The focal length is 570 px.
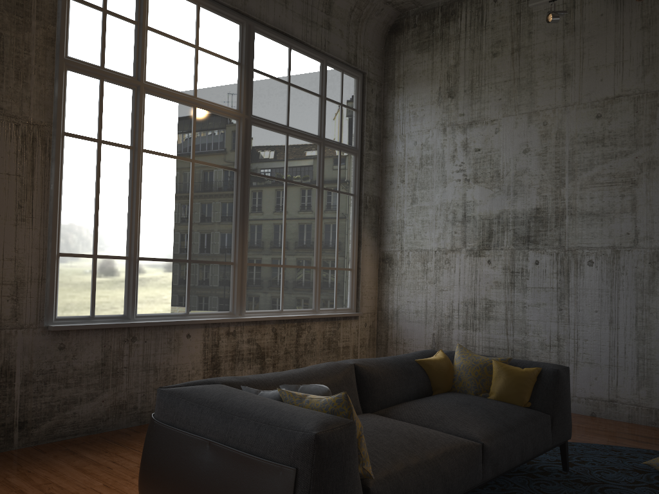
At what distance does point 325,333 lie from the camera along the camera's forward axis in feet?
24.2

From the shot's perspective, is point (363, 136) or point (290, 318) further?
point (363, 136)

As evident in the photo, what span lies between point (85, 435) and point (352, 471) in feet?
11.3

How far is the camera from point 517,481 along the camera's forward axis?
4.13 meters

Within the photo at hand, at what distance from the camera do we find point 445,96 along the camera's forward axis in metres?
7.65

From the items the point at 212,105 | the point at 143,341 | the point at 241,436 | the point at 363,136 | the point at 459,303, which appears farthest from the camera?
the point at 363,136

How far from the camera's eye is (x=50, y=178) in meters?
4.79

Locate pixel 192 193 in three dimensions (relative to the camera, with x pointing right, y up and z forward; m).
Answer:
(-1.41, 0.74, 5.88)

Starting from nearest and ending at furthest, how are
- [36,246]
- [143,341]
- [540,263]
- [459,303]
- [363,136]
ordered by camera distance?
[36,246] → [143,341] → [540,263] → [459,303] → [363,136]

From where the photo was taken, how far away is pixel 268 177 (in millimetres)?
6692

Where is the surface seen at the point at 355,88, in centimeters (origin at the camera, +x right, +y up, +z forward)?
(36, 247, 795)

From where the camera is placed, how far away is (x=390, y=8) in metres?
8.02

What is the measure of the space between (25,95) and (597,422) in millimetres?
6249

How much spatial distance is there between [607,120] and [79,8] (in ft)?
17.9

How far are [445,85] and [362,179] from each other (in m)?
1.67

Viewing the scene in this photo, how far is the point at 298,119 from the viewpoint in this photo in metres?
7.09

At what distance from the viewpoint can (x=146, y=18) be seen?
17.9 feet

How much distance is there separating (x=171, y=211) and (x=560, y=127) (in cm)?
450

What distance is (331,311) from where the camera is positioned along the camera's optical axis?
7.54 meters

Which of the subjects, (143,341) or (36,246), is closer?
(36,246)

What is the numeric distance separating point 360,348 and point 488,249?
2226 mm

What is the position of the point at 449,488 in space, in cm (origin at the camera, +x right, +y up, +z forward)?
(63, -118, 301)

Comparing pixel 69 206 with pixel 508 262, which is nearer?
pixel 69 206
